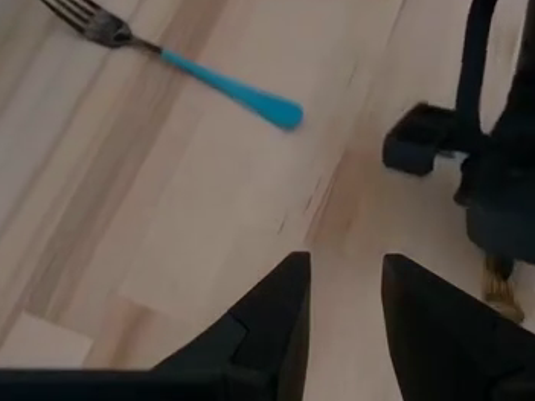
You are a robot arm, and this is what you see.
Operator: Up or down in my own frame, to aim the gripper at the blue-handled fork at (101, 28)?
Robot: up
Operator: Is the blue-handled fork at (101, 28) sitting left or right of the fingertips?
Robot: left
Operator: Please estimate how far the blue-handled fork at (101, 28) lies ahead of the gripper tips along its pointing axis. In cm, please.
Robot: 22.8 cm
